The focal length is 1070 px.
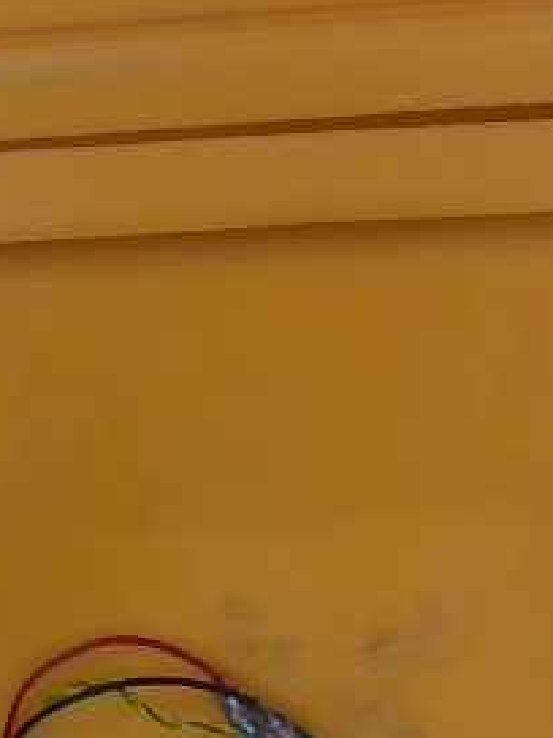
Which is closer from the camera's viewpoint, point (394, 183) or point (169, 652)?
point (394, 183)

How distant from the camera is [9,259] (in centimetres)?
24.5

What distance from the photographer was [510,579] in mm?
262

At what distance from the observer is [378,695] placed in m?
0.27

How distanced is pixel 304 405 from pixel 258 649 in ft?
0.21

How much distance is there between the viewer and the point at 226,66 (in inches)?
6.69

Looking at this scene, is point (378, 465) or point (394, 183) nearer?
point (394, 183)

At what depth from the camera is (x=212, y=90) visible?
0.17 m

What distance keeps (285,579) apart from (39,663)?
66mm

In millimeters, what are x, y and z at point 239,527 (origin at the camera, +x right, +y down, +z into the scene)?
(-9, 38, 261)

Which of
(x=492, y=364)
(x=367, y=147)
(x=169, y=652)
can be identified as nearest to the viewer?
(x=367, y=147)

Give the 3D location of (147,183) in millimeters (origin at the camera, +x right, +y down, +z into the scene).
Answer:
(-21, -30, 175)

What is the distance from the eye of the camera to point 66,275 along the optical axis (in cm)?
24.6

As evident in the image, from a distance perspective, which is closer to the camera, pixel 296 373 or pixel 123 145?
pixel 123 145

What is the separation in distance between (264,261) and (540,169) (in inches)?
3.35

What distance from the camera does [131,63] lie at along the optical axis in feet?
0.56

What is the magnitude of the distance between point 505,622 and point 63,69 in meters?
0.17

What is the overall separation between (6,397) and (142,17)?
0.09 m

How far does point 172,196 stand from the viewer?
0.18 m

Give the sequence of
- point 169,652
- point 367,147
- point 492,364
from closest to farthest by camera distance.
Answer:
point 367,147 → point 492,364 → point 169,652

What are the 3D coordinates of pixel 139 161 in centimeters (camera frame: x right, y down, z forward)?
(-2.2, -3.4, 17.5)

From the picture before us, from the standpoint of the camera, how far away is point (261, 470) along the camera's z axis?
0.26m

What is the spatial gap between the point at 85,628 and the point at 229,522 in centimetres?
4.6
